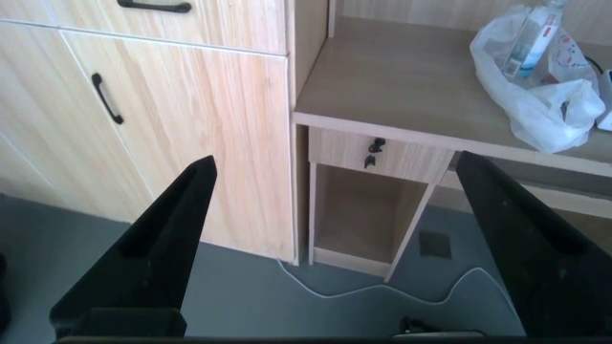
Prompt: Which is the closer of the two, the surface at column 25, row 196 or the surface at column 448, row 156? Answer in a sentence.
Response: Between the surface at column 448, row 156 and the surface at column 25, row 196, the nearer to the camera turns out to be the surface at column 448, row 156.

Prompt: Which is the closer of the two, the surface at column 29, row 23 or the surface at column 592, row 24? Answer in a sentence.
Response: Between the surface at column 592, row 24 and the surface at column 29, row 23, the nearer to the camera turns out to be the surface at column 29, row 23.

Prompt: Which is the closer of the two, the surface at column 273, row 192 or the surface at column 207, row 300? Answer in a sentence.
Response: Between the surface at column 207, row 300 and the surface at column 273, row 192, the nearer to the camera turns out to be the surface at column 273, row 192.

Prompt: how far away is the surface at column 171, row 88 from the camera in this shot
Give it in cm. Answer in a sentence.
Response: Seen from the camera, the surface at column 171, row 88 lies at a depth of 62.1 cm.

